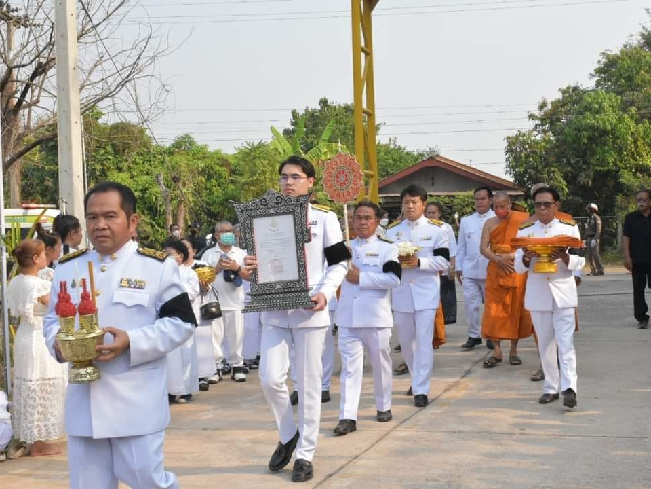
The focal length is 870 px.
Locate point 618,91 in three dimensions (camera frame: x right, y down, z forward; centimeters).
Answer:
(1300, -678, 3861)

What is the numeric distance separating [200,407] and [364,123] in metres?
6.40

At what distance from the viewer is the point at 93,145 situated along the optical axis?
15.9 metres

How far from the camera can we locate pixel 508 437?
687 centimetres

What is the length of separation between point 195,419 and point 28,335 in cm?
190

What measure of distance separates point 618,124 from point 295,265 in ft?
94.4

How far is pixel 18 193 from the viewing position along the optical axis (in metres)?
23.1

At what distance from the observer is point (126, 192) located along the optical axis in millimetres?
4100

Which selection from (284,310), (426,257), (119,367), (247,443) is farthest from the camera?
(426,257)

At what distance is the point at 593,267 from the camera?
911 inches

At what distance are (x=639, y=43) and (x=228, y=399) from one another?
1855 inches

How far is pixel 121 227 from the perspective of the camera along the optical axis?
402 centimetres

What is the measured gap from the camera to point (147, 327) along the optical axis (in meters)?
3.91

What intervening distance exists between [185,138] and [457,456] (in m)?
40.9

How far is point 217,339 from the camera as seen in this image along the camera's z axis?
35.2 ft

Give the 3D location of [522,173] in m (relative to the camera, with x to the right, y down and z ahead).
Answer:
(7.59, -2.73, 33.55)

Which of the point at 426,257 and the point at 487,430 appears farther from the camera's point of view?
the point at 426,257

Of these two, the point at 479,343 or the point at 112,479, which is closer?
the point at 112,479

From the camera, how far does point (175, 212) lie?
1495 inches

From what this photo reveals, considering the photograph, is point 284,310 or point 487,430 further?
point 487,430

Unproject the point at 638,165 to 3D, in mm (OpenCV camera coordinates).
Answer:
(11837, -2988, 32927)

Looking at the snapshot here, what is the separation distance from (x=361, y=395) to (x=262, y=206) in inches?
138

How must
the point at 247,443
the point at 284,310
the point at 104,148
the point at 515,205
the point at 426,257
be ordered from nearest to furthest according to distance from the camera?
the point at 284,310
the point at 247,443
the point at 426,257
the point at 515,205
the point at 104,148
